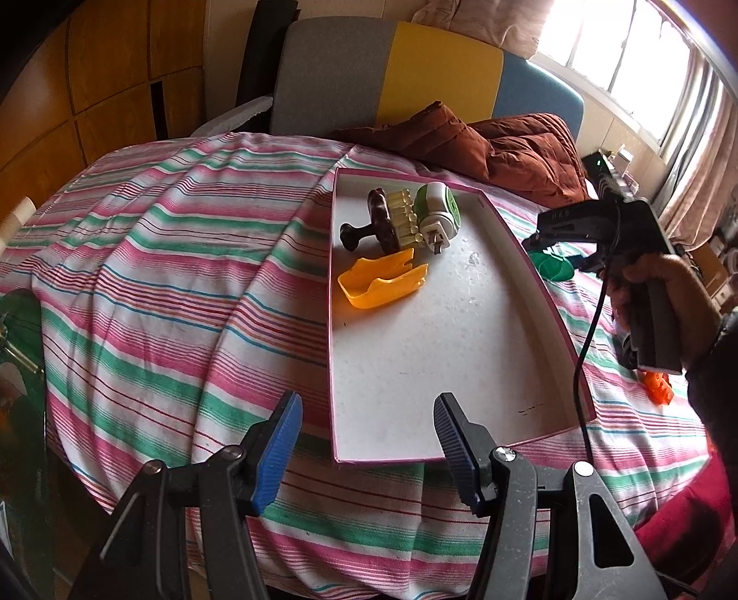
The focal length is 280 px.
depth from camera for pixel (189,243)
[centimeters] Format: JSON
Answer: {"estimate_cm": 23.5}
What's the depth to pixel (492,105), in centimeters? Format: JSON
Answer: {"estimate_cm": 66.8}
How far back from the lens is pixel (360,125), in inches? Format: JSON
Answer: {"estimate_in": 31.0}
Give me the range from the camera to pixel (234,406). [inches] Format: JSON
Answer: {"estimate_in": 6.1}
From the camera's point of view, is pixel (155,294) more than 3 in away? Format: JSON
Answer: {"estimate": true}
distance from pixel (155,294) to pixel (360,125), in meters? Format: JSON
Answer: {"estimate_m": 0.885}
